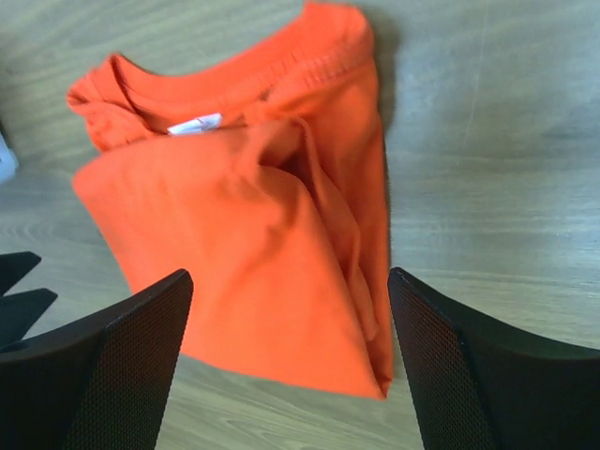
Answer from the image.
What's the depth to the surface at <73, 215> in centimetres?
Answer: 38.9 cm
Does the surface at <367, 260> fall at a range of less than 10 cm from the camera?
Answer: no
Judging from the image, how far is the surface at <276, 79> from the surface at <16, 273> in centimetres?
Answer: 27.7 cm
